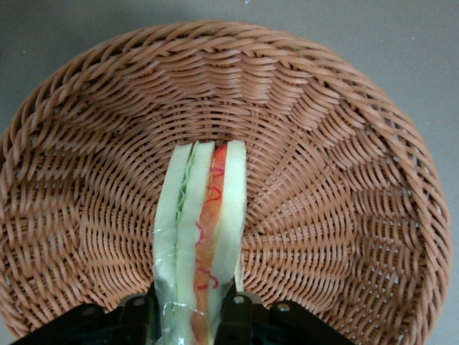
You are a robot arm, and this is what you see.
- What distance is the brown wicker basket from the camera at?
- 0.204 meters
